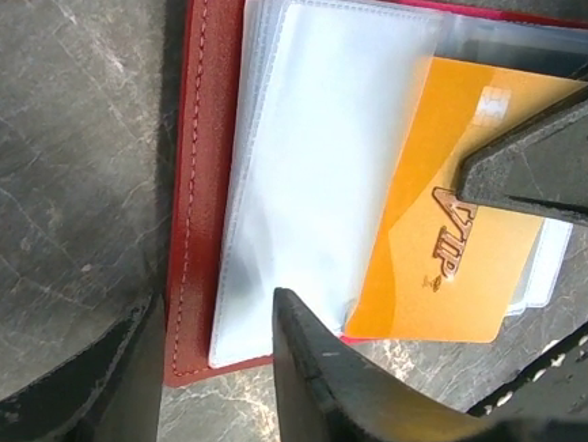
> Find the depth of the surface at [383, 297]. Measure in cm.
~18.0 centimetres
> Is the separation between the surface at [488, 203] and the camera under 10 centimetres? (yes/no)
no
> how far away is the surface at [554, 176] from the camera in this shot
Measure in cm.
~17.0 centimetres
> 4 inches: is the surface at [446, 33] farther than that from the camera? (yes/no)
yes
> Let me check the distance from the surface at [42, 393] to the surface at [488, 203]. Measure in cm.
~13.2 centimetres
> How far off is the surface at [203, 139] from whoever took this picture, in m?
~0.136 metres
